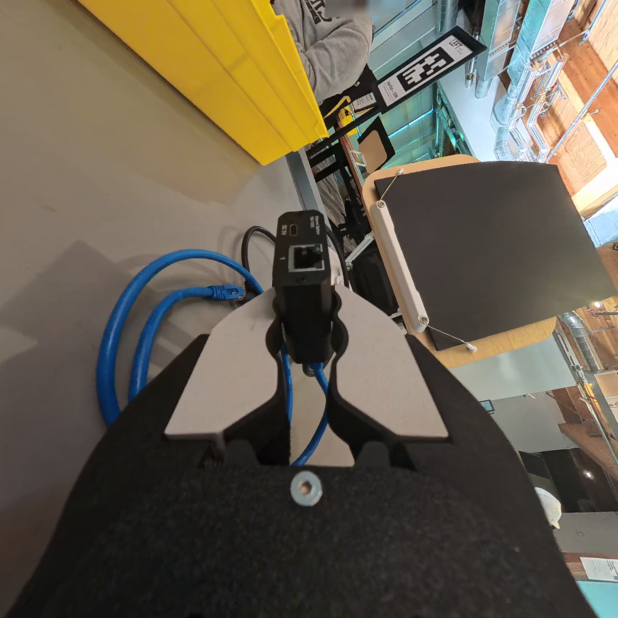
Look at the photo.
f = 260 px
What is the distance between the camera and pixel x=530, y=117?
Pixel x=530, y=117 sits about 375.1 cm away.
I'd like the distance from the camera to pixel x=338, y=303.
11.1 cm, roughly.
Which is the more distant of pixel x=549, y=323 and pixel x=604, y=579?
The farther one is pixel x=604, y=579.
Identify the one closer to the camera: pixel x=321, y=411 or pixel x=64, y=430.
The closer one is pixel x=64, y=430.
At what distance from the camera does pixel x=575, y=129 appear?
369.5 cm from the camera.
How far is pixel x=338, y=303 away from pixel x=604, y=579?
About 657.6 cm.
